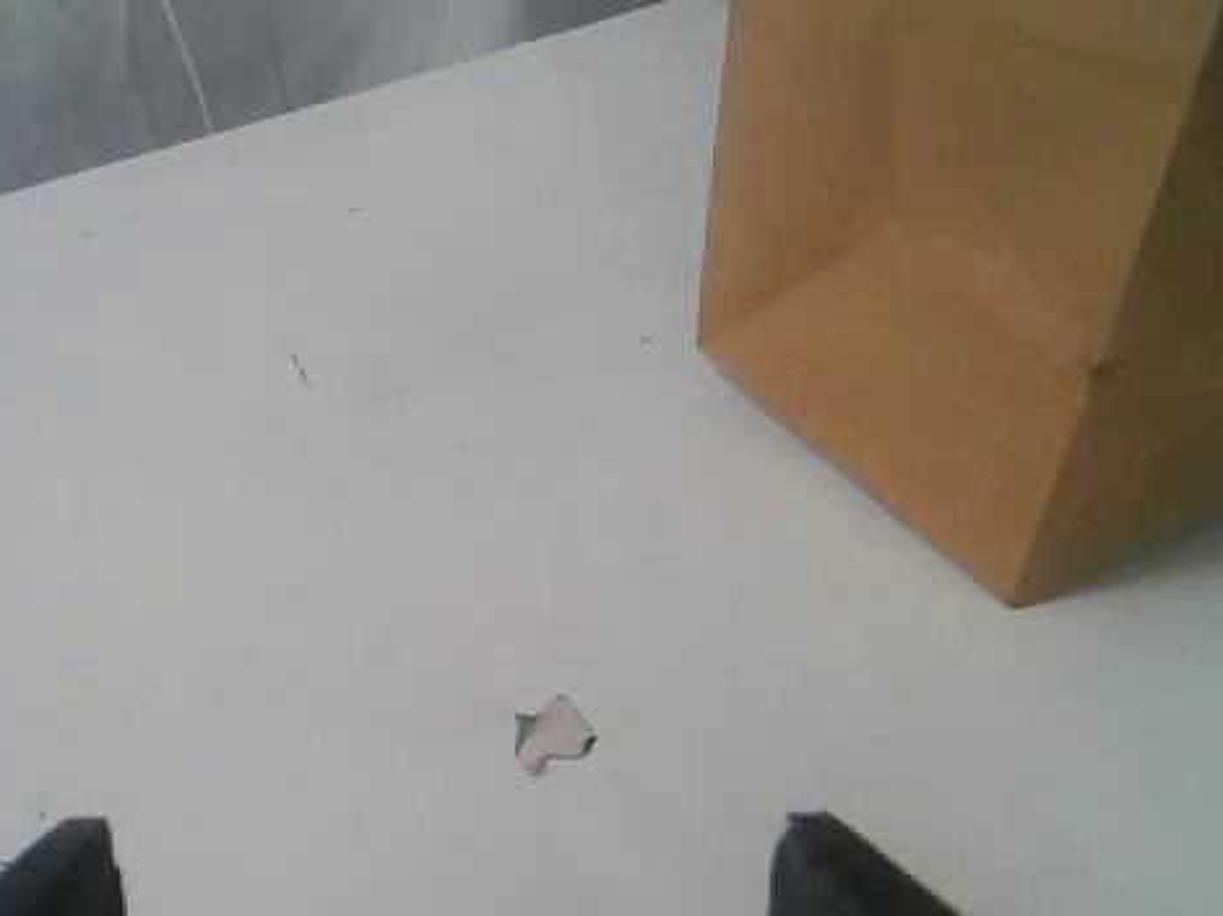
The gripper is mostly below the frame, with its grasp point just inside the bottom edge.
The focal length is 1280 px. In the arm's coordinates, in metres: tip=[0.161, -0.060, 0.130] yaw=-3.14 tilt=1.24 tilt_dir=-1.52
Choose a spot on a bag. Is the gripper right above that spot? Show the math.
Bag: at (979, 290)
Where the gripper would land: below the picture
Offset right in the picture ≈ 0.116 m
Offset up in the picture ≈ 0.192 m
Picture right, in the arm's axes = (cos(yaw), sin(yaw)) = (cos(-3.14), sin(-3.14)) = (-1.000, -0.002)
Picture up, in the arm's axes = (-sin(yaw), cos(yaw)) = (0.002, -1.000)
Move = offset right × picture right + offset up × picture up = 0.116 × (-1.000, -0.002) + 0.192 × (0.002, -1.000) = (-0.116, -0.192) m
New position = tip + move = (0.161, -0.060) + (-0.116, -0.192) = (0.045, -0.252) m
Length of the move = √((-0.116)² + (-0.192)²) = 0.224 m
Lined up (within 0.02 m)? 0.224 ≥ 0.02, so no
